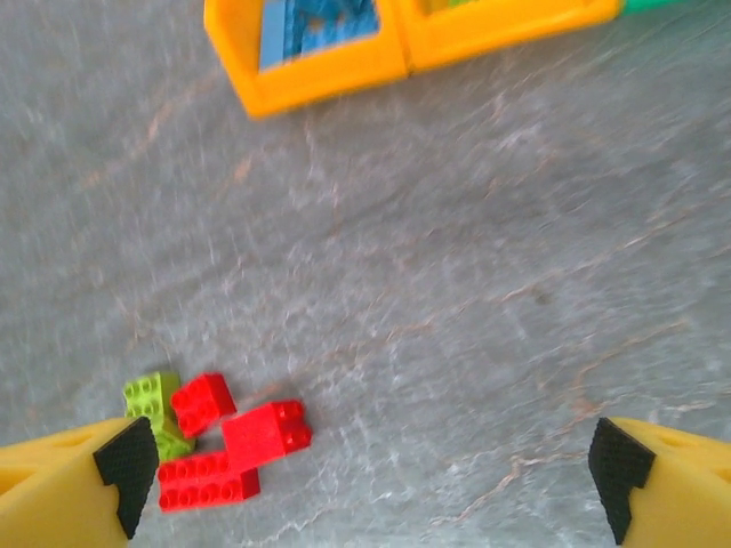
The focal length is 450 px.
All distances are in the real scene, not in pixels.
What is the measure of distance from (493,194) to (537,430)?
140mm

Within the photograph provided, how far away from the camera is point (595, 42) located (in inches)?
10.83

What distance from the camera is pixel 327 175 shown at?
321mm

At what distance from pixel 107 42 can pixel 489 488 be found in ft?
1.695

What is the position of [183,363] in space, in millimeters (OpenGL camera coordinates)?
(-139, -69, -329)

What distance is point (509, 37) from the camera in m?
0.262

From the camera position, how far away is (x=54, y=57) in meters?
0.468

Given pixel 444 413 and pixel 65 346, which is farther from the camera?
pixel 65 346

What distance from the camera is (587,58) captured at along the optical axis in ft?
0.901

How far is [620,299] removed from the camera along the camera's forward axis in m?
0.241

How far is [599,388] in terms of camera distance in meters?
0.236

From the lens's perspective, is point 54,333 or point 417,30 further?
point 54,333

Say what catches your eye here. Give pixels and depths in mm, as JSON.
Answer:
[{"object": "loose lime green brick", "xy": [154, 404], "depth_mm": 305}]

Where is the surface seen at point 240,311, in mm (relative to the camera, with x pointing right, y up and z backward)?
(-94, -29, -322)

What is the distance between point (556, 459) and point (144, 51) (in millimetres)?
477

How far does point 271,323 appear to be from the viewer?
1.021 feet

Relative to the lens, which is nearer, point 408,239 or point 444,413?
point 444,413

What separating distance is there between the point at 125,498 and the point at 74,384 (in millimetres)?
344
